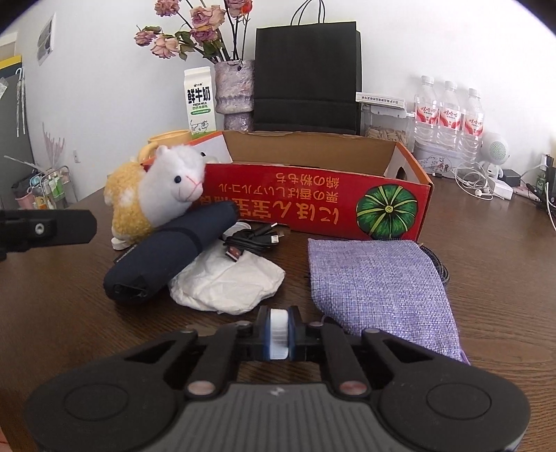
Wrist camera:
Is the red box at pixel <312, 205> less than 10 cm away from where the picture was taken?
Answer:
No.
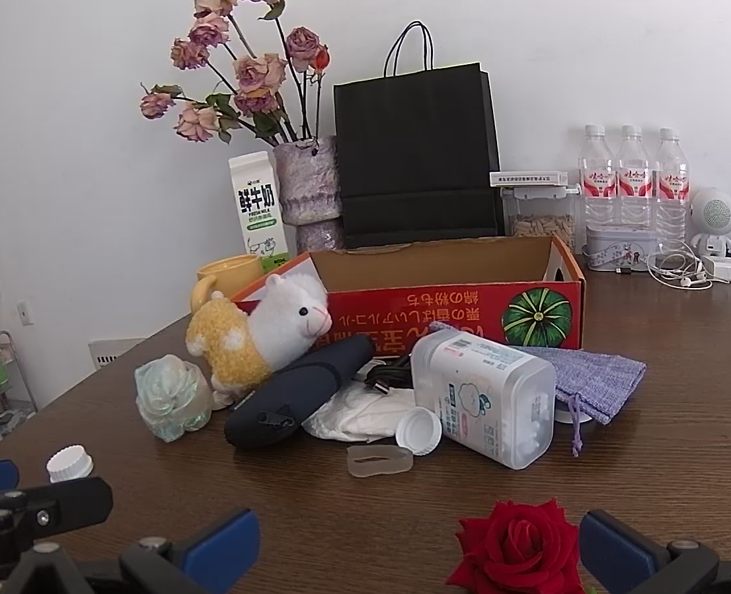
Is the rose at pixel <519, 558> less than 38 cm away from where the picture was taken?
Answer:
Yes.
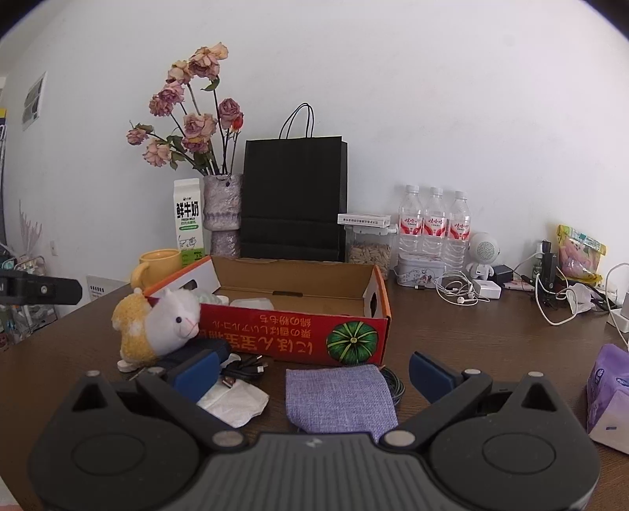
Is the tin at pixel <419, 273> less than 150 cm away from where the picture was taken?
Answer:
Yes.
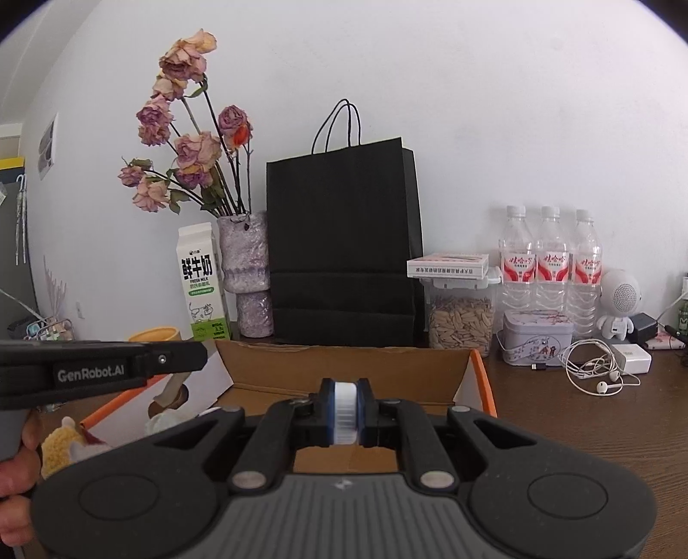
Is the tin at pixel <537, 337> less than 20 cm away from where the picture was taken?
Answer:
No.
